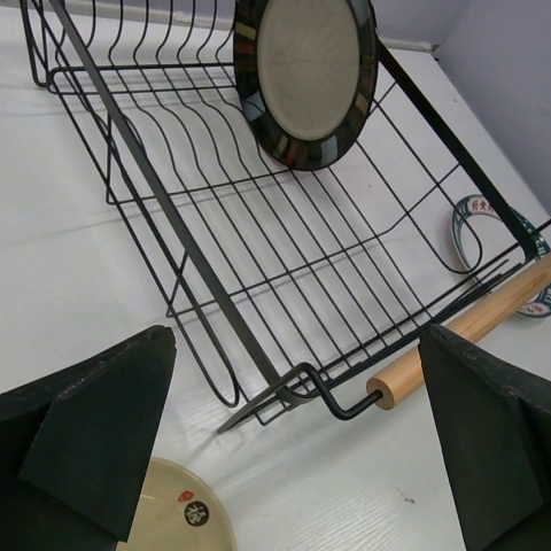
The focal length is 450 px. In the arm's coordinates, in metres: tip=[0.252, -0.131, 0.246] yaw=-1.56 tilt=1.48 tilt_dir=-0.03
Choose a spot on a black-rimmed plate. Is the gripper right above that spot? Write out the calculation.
Black-rimmed plate: at (304, 52)
Spot straight below the gripper: (176, 460)
Offset right in the picture: about 0.049 m
Offset up in the picture: about 0.387 m
Picture right, in the arm's axes = (cos(yaw), sin(yaw)) = (cos(-1.56), sin(-1.56)) = (0.011, -1.000)
Picture up, in the arm's axes = (-sin(yaw), cos(yaw)) = (1.000, 0.011)
Move = offset right * picture right + offset up * picture up = 0.049 * (0.011, -1.000) + 0.387 * (1.000, 0.011) = (0.388, -0.045) m
Target = tip + move = (0.252, -0.131) + (0.388, -0.045) = (0.640, -0.176) m
Distance to move = sqrt(0.388^2 + (-0.045)^2) = 0.391 m
Lined up (within 0.02 m)? 0.391 >= 0.02, so no
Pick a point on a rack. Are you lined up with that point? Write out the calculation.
Rack: at (296, 278)
Spot straight below the gripper: (176, 460)
Offset right in the picture: about 0.095 m
Offset up in the picture: about 0.191 m
Picture right, in the arm's axes = (cos(yaw), sin(yaw)) = (cos(-1.56), sin(-1.56)) = (0.011, -1.000)
Picture up, in the arm's axes = (-sin(yaw), cos(yaw)) = (1.000, 0.011)
Move = offset right * picture right + offset up * picture up = 0.095 * (0.011, -1.000) + 0.191 * (1.000, 0.011) = (0.192, -0.093) m
Target = tip + move = (0.252, -0.131) + (0.192, -0.093) = (0.444, -0.224) m
Distance to move = sqrt(0.192^2 + (-0.093)^2) = 0.213 m
Lined up (within 0.02 m)? 0.213 >= 0.02, so no
